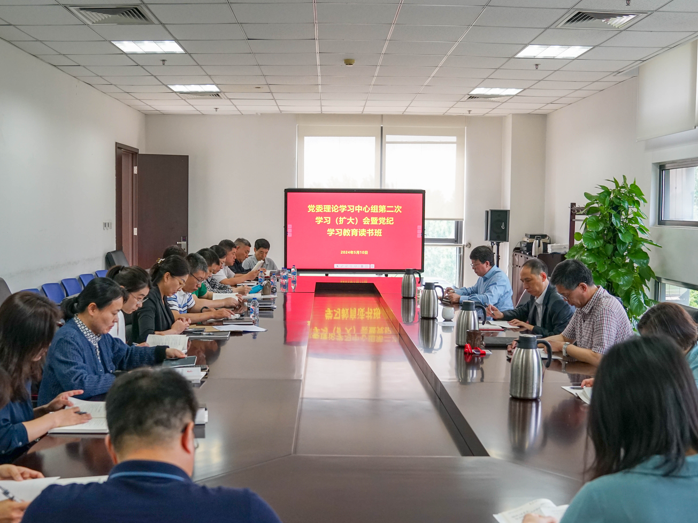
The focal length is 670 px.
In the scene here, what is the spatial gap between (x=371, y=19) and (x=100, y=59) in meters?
2.87

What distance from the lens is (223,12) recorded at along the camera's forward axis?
484 centimetres

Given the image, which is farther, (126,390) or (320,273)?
(320,273)

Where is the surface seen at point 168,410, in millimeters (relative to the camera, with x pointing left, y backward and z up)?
(296, -1077, -245)

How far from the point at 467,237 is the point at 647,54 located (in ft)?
14.8

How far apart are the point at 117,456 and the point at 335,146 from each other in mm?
9447

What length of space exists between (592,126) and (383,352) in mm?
5758

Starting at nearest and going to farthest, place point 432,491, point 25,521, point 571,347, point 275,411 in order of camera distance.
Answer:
point 25,521, point 432,491, point 275,411, point 571,347

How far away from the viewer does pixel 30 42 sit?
5723 millimetres

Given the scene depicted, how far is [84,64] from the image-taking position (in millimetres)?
6590

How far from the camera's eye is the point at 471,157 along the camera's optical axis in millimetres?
10359

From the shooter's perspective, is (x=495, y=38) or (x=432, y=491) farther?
(x=495, y=38)

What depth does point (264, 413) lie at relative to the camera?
232 cm

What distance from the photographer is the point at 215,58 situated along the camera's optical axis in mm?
6295

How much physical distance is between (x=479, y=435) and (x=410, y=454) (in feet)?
0.74

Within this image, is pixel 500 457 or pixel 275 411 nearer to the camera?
pixel 500 457

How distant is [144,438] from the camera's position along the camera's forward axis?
1.06 meters

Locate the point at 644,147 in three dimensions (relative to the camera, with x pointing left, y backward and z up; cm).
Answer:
(-301, -698, 116)

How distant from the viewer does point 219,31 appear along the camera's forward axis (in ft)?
17.5

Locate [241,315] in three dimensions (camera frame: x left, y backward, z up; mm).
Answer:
(775, -4758, -392)

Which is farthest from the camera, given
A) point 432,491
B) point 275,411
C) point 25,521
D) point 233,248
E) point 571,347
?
point 233,248

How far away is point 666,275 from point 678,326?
4.69 meters

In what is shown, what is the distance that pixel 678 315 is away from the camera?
2.28 metres
